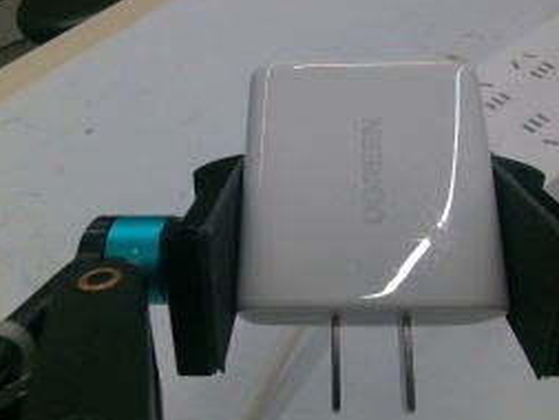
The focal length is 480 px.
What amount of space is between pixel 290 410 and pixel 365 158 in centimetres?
14.8

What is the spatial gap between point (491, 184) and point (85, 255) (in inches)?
3.02

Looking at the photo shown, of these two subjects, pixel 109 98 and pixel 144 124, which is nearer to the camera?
pixel 144 124

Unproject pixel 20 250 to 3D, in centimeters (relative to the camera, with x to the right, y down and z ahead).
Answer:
(-14.6, 2.3, 28.7)

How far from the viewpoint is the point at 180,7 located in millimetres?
440

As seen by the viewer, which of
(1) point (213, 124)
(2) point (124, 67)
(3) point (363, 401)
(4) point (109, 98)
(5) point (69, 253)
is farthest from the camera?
(2) point (124, 67)

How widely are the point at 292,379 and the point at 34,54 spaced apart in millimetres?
384

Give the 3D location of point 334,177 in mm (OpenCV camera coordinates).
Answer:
(11, -6, 95)

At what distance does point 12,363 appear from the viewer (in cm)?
7.0

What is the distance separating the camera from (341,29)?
383 millimetres

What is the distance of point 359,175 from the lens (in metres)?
0.094

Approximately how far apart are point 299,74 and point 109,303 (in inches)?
2.52

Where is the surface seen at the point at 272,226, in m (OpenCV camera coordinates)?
(-0.001, 0.003, 0.092)

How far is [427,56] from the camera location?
1.133 feet

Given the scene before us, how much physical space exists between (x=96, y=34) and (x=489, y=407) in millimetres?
423

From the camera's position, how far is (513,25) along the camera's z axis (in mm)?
356

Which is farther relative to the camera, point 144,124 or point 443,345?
point 144,124

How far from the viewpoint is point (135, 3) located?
0.465 m

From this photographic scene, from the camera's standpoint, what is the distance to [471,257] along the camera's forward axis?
0.087 meters

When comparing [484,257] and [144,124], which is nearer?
[484,257]

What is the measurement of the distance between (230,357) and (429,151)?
0.533 feet

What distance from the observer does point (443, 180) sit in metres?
0.092

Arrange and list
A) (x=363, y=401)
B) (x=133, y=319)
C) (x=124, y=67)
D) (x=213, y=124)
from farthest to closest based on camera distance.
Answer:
(x=124, y=67)
(x=213, y=124)
(x=363, y=401)
(x=133, y=319)
